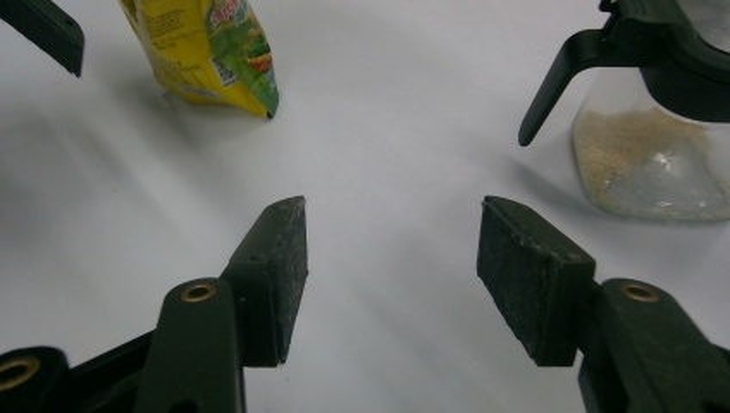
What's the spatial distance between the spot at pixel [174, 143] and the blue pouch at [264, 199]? I can't find the blue pouch in this picture.
